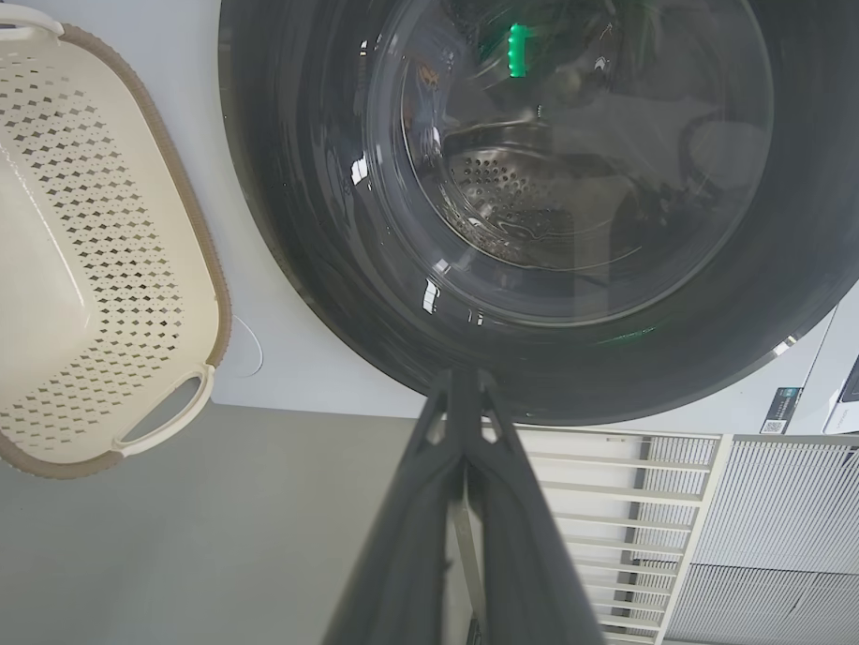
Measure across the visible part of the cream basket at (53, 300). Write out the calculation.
Physical size ≈ 29.7 cm
Edge pixels: (53, 22), (53, 476)
Apparent size = 476 − 22 = 454 px
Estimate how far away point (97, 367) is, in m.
0.42
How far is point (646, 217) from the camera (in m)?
0.37
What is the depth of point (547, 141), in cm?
35.6
